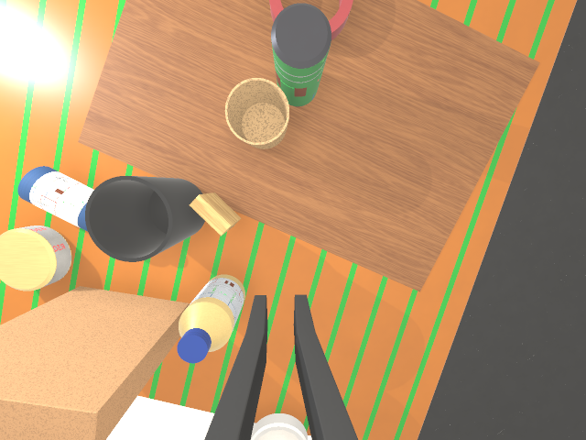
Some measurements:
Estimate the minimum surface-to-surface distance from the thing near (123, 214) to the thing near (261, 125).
Approx. 8.9 centimetres.
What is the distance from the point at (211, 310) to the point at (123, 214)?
Approx. 15.6 centimetres.
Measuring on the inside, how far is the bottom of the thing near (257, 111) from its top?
Approx. 7.1 centimetres.
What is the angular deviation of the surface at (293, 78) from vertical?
Approx. 0 degrees.
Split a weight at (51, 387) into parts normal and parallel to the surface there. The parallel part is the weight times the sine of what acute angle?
Approx. 90 degrees.
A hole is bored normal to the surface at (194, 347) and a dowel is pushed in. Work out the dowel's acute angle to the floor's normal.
Approx. 0 degrees.
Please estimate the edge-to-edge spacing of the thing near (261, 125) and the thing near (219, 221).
Approx. 7.9 centimetres.
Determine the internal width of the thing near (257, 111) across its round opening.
Approx. 6.6 centimetres.
